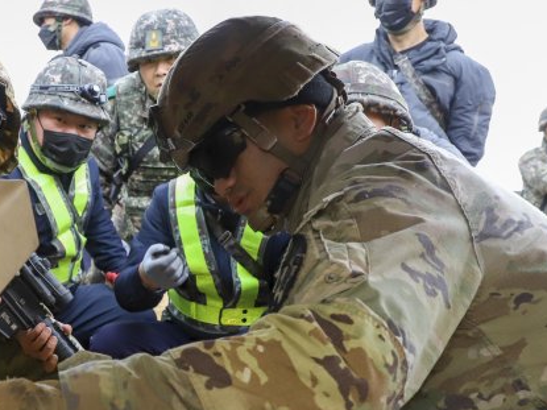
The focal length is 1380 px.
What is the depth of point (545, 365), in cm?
186.9
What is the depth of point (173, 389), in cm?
155.1
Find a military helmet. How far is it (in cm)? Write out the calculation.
Location: (233, 77)
Endpoints: (154, 123), (306, 34)
Size in pixels = √((306 - 154)² + (123 - 34)²) = 176 px
Actual size ≈ 25.6 cm
Distance = focal length · actual size / size in pixels = 1380 · 25.6 / 176 = 200.7 cm
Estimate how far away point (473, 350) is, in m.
1.882
